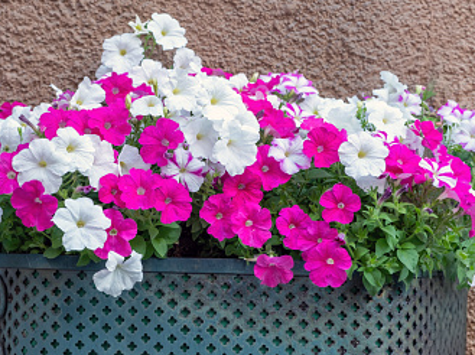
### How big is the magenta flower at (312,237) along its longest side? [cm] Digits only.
6.2

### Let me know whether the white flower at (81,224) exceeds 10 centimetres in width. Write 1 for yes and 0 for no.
0

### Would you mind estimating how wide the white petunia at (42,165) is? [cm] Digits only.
6.1

